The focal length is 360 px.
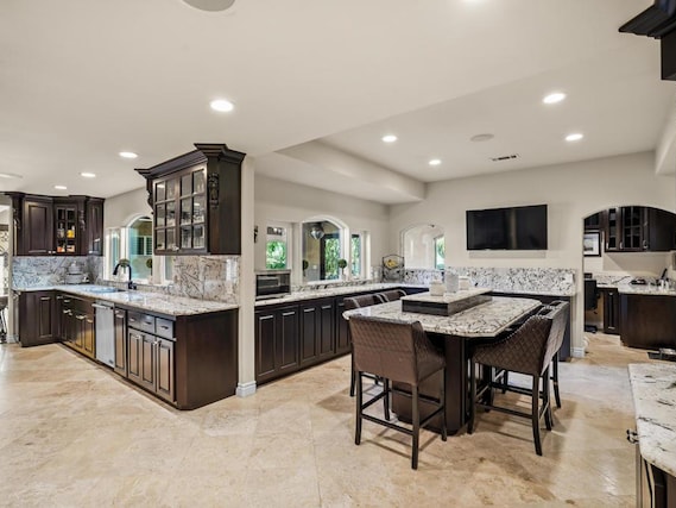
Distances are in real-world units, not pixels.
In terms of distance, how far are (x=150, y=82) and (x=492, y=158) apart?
4.20 m

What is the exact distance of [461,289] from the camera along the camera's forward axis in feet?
12.5

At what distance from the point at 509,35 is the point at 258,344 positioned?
3.31 metres

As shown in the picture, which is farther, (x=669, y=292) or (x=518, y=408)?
(x=669, y=292)

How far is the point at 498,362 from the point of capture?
9.07 feet

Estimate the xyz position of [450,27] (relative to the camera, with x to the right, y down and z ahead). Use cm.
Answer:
(50, -101, 164)

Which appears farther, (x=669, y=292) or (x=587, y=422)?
(x=669, y=292)

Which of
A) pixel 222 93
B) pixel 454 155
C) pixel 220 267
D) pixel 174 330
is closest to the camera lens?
pixel 222 93

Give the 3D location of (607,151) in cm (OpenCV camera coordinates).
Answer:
(333, -127, 463)

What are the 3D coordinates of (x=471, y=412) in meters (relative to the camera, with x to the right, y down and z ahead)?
(1.04, 1.24, 2.88)

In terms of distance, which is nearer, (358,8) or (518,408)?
(358,8)

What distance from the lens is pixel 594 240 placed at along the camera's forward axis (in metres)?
7.14

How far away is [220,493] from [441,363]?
1.69 meters

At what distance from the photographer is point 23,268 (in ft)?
19.3

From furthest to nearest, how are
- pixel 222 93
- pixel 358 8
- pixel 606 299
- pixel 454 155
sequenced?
pixel 606 299 > pixel 454 155 > pixel 222 93 > pixel 358 8

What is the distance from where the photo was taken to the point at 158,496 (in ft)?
6.84

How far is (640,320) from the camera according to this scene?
17.9 ft

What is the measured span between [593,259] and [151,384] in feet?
25.4

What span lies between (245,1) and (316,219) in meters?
4.04

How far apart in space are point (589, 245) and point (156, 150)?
7.64 m

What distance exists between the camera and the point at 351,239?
6.08 m

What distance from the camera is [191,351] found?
321 cm

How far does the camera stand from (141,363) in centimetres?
367
